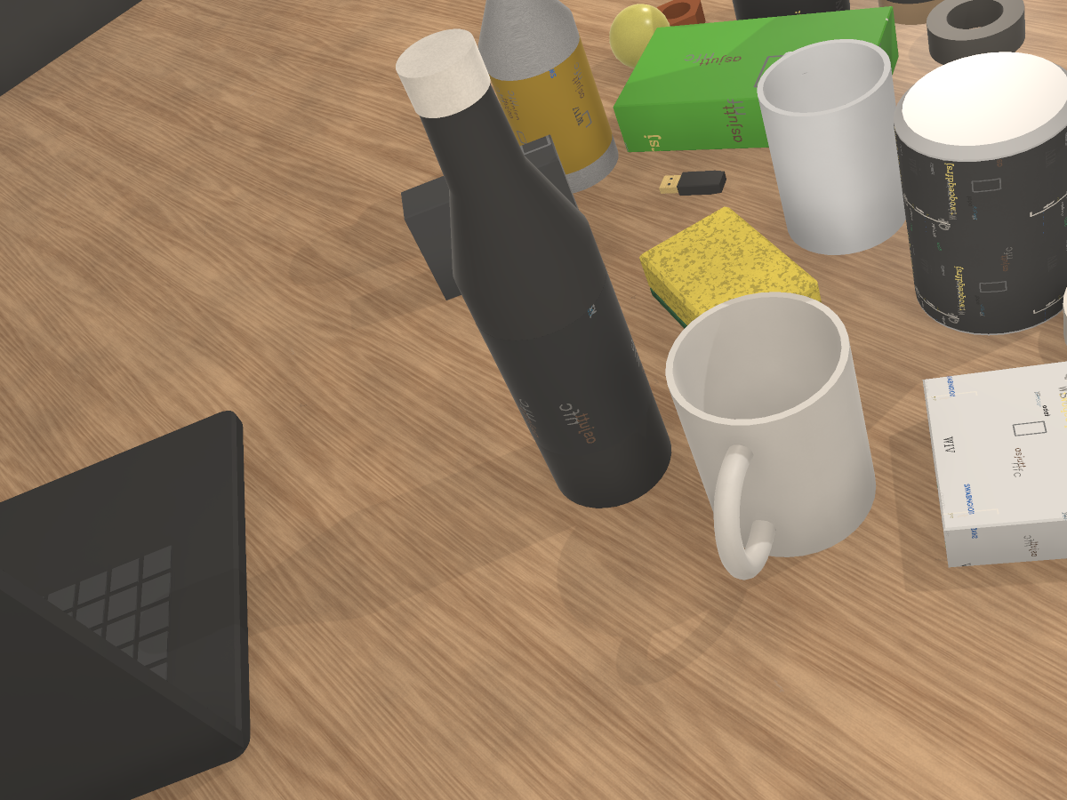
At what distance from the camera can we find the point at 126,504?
0.643 meters

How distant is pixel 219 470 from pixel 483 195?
284mm

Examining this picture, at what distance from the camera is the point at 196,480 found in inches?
25.06

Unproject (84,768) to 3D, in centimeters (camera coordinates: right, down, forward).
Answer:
(-19.1, 15.6, 48.3)

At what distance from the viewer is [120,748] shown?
47.8cm

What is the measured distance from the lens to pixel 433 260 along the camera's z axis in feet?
2.202

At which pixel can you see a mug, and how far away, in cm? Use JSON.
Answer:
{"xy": [784, 452], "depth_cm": 44.1}

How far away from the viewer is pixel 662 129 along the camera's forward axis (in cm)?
71.0

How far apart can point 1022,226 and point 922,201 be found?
0.042 meters

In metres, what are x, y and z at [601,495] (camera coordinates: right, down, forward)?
(0.032, 0.045, 0.536)

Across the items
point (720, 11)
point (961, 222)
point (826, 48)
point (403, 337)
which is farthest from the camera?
point (720, 11)

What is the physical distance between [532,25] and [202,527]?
33.7cm

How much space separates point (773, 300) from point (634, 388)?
0.073 m

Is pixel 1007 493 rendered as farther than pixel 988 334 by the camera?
No

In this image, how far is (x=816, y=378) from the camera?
0.500 meters

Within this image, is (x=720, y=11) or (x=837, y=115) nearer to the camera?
(x=837, y=115)

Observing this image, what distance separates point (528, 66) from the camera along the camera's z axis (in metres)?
0.662

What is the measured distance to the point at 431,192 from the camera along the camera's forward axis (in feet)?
2.157
